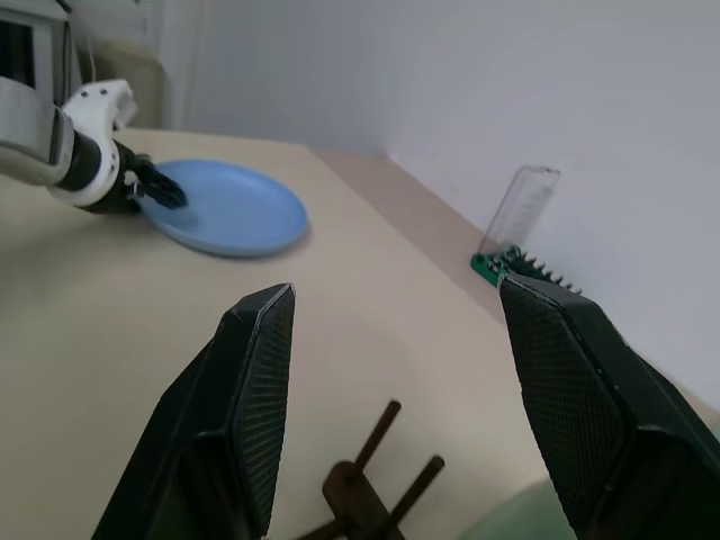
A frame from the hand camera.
the surface at x=277, y=260 or the surface at x=623, y=467 in front	surface at x=623, y=467
z offset the surface at x=289, y=201 from the surface at x=268, y=342 (cm)	49
the surface at x=282, y=209 z distance from camera (cm)	56
more distant: the surface at x=302, y=251 or the surface at x=534, y=164	surface at x=534, y=164
estimated 3D distance, the surface at x=282, y=209 to the surface at x=534, y=164 (cm)	39
